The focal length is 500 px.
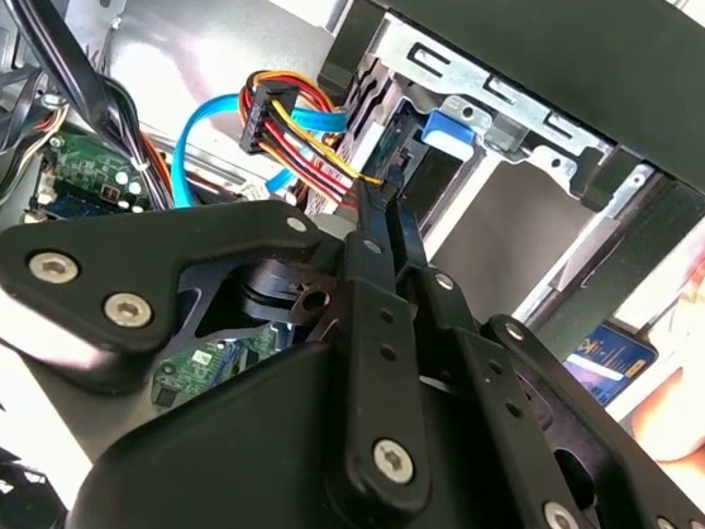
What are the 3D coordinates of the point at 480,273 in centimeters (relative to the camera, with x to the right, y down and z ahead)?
(6.7, 0.5, 26.5)

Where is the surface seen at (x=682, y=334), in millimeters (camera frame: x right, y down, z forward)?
(261, 55, 401)

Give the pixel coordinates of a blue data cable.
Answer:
[182,148]

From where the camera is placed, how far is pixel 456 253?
0.305 m

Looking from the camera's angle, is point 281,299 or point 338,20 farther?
point 338,20

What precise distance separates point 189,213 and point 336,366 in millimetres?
42

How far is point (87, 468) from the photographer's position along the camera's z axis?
61mm

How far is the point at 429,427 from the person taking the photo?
0.083 m

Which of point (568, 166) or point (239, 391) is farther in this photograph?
point (568, 166)

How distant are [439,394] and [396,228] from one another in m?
0.062

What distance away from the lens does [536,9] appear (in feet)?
0.426

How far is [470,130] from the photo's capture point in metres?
0.160

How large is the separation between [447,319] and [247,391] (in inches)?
2.02

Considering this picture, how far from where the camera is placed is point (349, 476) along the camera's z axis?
62 millimetres

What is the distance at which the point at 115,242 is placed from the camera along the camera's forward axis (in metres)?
0.080

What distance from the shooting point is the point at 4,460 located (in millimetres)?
347

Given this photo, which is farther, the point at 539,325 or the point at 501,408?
the point at 539,325
